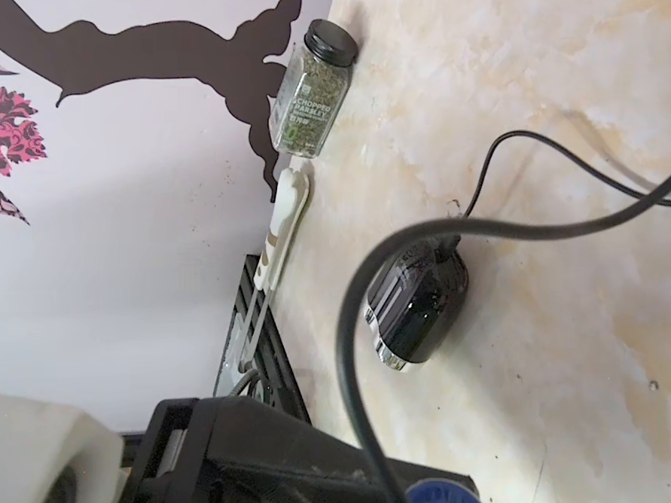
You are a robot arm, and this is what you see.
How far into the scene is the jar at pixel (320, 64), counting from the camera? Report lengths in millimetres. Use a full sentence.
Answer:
Looking through the camera, the jar at pixel (320, 64) is about 415 millimetres away.
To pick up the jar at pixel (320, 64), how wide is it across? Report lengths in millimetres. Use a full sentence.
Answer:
The true width of the jar at pixel (320, 64) is 53 millimetres.
